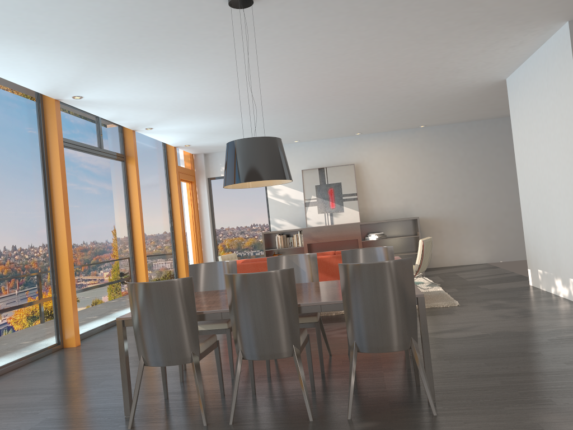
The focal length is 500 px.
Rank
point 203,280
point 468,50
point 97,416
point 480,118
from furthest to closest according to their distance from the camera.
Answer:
1. point 480,118
2. point 468,50
3. point 203,280
4. point 97,416

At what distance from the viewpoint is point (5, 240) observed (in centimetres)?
545

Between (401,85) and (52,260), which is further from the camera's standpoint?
(401,85)

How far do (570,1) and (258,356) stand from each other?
177 inches

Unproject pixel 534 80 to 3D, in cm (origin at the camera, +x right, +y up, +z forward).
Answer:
(324, 170, 649)

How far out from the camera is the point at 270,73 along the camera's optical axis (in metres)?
6.16

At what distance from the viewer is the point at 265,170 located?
3.77 metres

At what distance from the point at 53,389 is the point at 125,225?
4.15 metres

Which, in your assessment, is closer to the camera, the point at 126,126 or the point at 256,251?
the point at 126,126

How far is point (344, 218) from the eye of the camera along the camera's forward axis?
11009mm

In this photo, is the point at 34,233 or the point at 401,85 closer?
the point at 34,233

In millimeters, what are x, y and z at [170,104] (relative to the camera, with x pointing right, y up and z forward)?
(-1666, 1522, 7152)

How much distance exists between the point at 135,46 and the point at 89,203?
314cm

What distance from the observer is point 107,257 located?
7.60m

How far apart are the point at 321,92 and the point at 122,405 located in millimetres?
5071

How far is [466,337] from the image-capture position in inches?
189

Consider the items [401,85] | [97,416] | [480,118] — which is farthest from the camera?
[480,118]

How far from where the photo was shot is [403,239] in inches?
434

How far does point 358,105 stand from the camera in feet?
27.4

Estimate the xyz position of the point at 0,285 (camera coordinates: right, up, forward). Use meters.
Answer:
(-3.06, -0.80, 5.31)

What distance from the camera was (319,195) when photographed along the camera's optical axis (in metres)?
11.2

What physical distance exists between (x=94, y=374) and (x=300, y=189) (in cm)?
734

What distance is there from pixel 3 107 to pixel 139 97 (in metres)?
1.63
